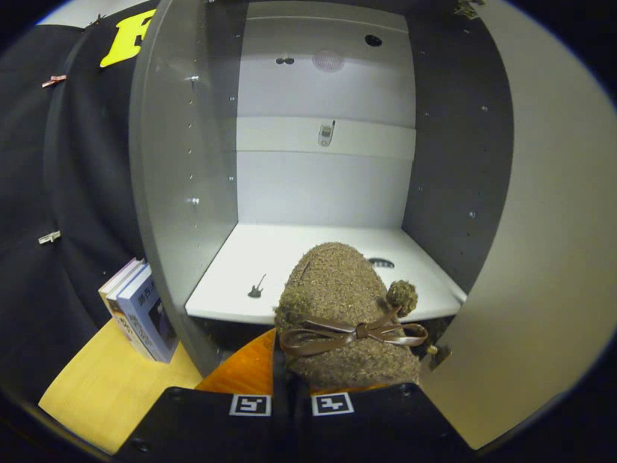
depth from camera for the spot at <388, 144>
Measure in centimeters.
42.3 centimeters

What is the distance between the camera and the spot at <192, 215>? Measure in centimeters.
25.4 centimeters

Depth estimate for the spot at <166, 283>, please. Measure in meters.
0.192 meters

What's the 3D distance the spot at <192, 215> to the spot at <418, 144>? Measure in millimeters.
405 millimeters

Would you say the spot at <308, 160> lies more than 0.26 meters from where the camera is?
yes

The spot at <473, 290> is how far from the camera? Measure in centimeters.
23.0 centimeters

